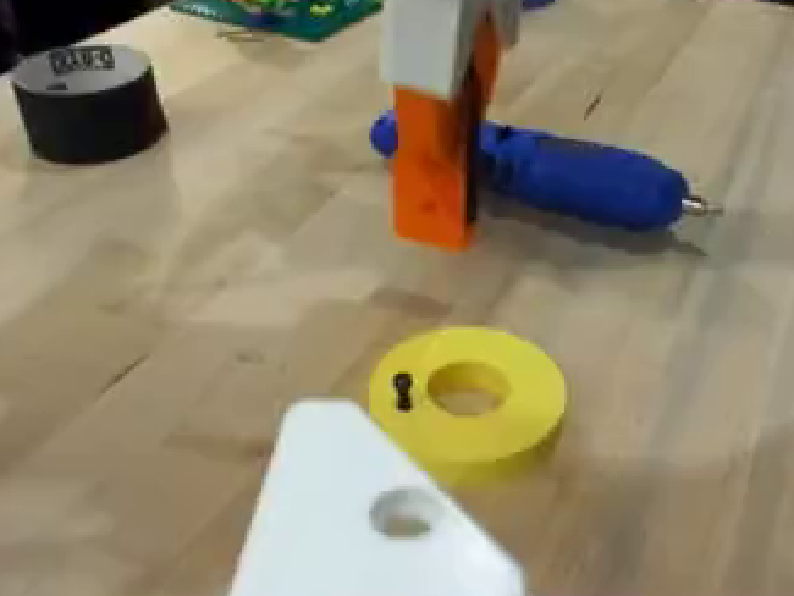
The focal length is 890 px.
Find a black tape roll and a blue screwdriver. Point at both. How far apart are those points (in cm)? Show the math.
Black tape roll: pixel (94, 116), depth ≈ 56.3 cm
Blue screwdriver: pixel (599, 184), depth ≈ 52.3 cm
Gap across the image ≈ 32.0 cm
Depth gap = 56.3 − 52.3 = 4.0 cm
Total distance = √(gap across the image² + depth gap²) = √(32.0² + 4.0²) = 32.2 cm
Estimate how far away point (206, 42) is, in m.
0.758
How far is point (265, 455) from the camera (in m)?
0.380
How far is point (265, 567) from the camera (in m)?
0.119
